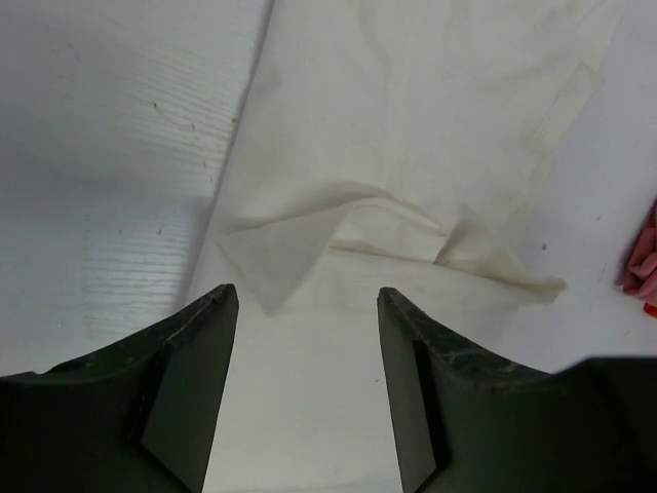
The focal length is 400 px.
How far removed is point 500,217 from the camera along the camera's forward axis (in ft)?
1.01

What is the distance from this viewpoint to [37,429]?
2.05 inches

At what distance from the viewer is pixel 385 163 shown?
0.25 meters

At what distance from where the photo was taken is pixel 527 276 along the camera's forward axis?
34.4 centimetres

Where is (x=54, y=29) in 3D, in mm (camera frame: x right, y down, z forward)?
(-107, -89, 160)

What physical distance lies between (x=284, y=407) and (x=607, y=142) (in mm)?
343

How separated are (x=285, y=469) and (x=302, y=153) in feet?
0.74

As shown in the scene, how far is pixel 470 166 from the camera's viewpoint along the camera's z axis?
0.918 ft

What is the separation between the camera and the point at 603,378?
0.04 m

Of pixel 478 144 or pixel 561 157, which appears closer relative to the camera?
pixel 478 144

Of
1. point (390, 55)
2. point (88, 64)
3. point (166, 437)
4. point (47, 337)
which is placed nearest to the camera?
point (166, 437)

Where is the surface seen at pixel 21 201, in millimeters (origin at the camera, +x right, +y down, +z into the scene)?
(-130, -21, 173)

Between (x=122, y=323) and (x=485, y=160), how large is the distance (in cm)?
25.3

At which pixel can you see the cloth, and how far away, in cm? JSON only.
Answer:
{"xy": [411, 123], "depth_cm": 24.8}

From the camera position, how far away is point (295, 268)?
0.24 meters

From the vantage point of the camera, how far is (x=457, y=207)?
0.29 meters

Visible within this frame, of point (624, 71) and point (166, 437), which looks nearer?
point (166, 437)

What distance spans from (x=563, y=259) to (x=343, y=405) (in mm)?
241
